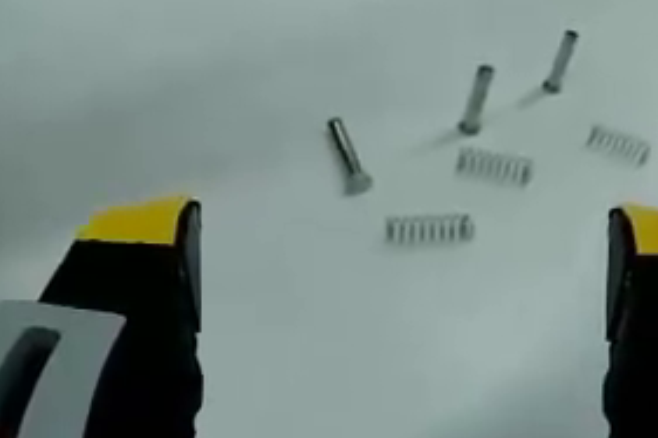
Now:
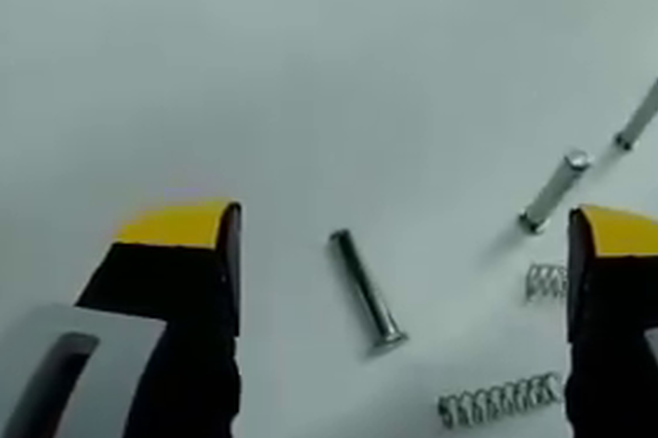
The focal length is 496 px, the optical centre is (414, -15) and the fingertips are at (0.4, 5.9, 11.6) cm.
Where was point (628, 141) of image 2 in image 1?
[555, 85]
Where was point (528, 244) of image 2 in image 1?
[465, 140]
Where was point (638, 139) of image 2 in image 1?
[562, 83]
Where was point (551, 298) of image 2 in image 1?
[478, 171]
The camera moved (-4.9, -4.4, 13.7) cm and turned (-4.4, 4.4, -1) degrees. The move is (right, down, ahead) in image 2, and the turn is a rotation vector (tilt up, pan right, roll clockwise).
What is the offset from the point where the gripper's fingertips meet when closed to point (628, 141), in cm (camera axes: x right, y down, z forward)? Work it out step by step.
Match in image 1: (555, 85)
Lens distortion: too large to triangulate
Estimated depth ≈ 28.1 cm
Right of the camera ≈ 13.5 cm
Down from the camera ≈ 9.9 cm
Offset = (right, down, depth) - fingertips = (13.5, 9.9, 28.1) - (0.4, 5.9, 11.6) = (13.1, 4.0, 16.5) cm
If I closed now, would that point be between the fingertips? no
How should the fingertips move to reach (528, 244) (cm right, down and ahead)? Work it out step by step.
Match in image 1: (465, 140)
Lens distortion: too large to triangulate
Estimated depth ≈ 22.0 cm
Right of the camera ≈ 5.7 cm
Down from the camera ≈ 13.0 cm
Offset = (right, down, depth) - fingertips = (5.7, 13.0, 22.0) - (0.4, 5.9, 11.6) = (5.3, 7.1, 10.4) cm
If I closed now, would that point be between the fingertips? no
